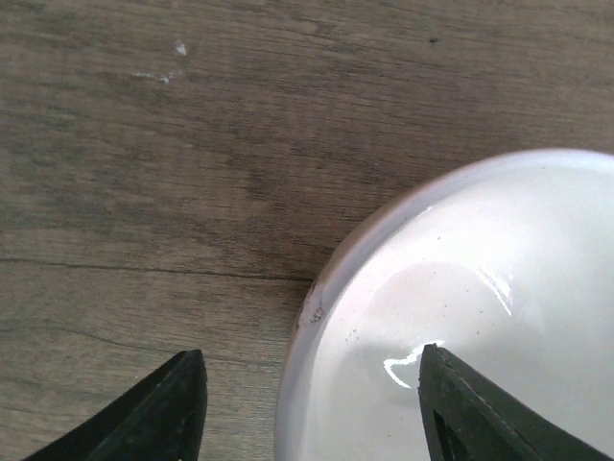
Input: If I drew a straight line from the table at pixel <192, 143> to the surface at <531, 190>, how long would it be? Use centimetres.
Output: 10.1
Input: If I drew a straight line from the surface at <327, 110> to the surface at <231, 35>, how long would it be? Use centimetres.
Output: 4.0
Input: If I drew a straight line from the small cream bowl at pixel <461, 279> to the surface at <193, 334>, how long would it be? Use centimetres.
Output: 9.7
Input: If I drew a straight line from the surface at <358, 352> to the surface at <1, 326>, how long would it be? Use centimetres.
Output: 12.2
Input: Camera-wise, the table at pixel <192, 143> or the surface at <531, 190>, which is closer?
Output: surface at <531, 190>
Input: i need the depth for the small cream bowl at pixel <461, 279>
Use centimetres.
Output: 13.0
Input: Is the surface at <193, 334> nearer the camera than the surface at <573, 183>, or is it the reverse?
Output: surface at <573, 183>
